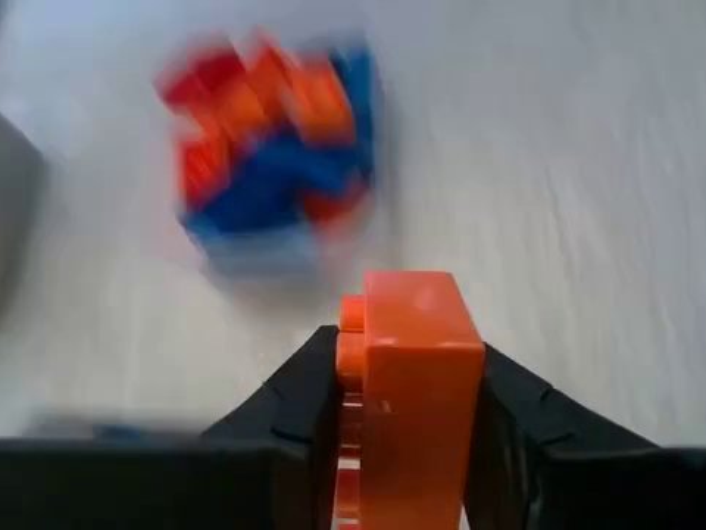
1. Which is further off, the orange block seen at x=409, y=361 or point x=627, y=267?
Point x=627, y=267, I'd say.
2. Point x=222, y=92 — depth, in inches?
Roughly 11.8 in.
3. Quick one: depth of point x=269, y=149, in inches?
Roughly 10.8 in from the viewpoint.
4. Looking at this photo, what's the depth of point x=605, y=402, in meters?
Depth: 0.249 m.
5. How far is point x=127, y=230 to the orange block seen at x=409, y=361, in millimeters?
I get 339 mm.
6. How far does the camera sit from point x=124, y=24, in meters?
It's about 0.454 m away.
